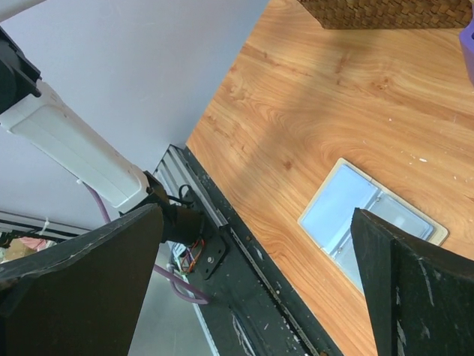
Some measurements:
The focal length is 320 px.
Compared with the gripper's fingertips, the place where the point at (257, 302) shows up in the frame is lower.
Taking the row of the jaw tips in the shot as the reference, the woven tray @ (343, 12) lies above it.
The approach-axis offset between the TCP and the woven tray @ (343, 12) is 376 mm.
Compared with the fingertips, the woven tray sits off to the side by 109 mm right.
